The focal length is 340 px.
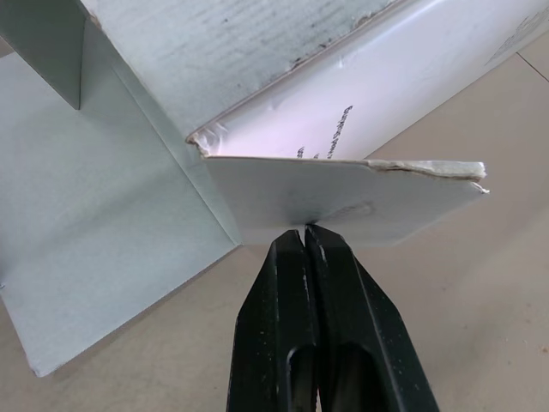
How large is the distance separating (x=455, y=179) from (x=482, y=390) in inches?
3.89

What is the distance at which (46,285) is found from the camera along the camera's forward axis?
13.5cm

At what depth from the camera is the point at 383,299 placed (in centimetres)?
6.8

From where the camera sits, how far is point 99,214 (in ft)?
0.471

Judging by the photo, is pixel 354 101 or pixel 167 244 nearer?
pixel 354 101

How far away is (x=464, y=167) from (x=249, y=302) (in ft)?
0.171

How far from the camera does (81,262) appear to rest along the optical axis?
0.451 ft

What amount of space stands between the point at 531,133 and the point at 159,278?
6.94 inches

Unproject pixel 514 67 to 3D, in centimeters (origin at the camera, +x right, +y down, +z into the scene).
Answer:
(11.7, -7.0, 16.3)

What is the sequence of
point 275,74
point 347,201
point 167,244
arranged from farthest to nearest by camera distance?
point 167,244
point 347,201
point 275,74

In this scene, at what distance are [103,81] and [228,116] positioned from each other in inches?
5.26

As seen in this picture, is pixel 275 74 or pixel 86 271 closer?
pixel 275 74

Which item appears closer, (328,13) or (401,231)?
(328,13)

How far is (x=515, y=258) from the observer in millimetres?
136

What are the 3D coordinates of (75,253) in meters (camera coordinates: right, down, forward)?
(-0.082, 0.018, 0.139)

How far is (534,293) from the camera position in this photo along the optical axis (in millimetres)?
131

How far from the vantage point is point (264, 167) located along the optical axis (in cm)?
6.7

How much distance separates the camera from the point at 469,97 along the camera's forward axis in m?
0.158

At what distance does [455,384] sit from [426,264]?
1.73 inches

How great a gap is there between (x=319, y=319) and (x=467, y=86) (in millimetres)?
146

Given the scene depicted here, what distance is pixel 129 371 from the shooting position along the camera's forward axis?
0.127 metres

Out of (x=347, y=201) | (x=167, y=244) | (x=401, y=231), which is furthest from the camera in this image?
(x=167, y=244)

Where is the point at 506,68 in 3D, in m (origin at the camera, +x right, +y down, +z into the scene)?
(0.113, -0.070, 0.162)
